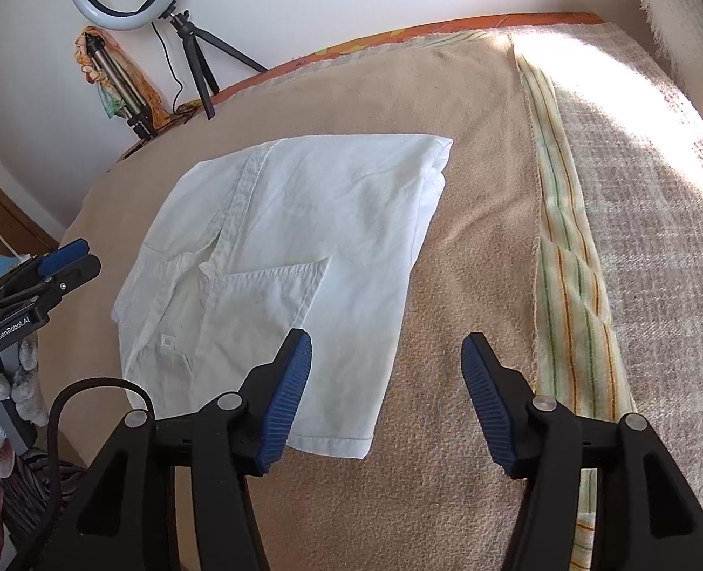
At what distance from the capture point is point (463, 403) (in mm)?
134

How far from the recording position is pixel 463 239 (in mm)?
173

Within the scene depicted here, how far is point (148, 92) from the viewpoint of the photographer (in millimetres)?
535

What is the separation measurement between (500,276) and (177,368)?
0.708 ft

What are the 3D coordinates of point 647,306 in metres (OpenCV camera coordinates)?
(0.149, 0.016, 0.119)

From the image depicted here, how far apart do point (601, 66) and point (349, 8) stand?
0.377 meters

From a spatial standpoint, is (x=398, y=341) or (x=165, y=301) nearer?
(x=398, y=341)

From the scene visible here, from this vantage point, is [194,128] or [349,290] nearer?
[349,290]

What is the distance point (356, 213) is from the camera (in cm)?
18.2

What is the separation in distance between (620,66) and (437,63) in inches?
7.89

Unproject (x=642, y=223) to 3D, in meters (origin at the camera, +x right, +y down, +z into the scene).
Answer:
(0.169, -0.032, 0.136)

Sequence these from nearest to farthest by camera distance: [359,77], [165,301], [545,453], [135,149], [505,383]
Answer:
[545,453] → [505,383] → [165,301] → [359,77] → [135,149]

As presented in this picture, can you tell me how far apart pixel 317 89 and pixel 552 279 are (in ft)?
1.105

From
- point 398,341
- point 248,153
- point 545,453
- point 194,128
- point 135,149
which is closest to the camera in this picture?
point 545,453

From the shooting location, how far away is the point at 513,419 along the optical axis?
0.070 metres

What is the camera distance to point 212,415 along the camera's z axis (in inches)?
2.89

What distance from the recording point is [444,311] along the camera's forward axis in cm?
15.8

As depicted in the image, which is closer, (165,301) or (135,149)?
(165,301)

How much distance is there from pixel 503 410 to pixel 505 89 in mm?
263

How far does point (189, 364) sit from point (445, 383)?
0.537 feet

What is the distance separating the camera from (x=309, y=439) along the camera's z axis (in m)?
0.140

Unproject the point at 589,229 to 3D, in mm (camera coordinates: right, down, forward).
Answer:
(132, -28, 148)

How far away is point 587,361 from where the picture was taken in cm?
11.5
